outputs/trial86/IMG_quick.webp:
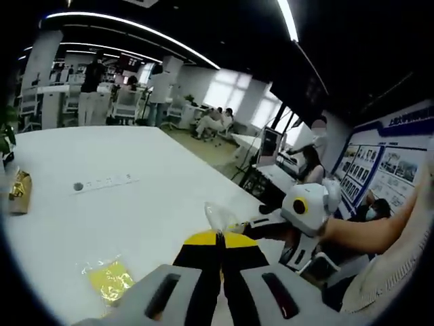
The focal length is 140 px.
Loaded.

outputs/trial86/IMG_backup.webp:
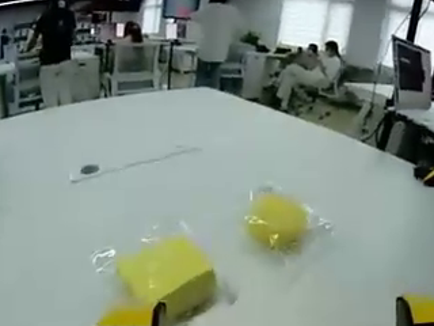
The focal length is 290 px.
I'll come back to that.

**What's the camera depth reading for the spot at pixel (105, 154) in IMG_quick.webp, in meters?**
0.500 metres

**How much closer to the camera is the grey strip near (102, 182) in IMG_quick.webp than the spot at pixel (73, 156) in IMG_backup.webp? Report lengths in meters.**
0.221 metres

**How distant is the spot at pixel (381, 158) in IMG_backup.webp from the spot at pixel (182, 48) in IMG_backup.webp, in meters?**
3.522 metres

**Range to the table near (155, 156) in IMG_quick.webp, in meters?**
0.691 metres

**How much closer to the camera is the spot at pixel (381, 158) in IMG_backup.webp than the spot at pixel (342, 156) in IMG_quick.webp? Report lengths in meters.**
2.321 metres

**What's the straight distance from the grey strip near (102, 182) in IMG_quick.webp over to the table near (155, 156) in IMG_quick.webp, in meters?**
0.343 metres

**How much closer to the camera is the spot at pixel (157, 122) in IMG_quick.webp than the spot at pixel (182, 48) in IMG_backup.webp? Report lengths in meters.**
0.519 metres

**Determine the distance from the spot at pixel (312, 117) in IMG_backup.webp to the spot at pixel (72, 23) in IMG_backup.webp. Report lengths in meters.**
3.255 metres

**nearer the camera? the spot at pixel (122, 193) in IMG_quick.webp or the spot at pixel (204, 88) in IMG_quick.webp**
the spot at pixel (122, 193) in IMG_quick.webp

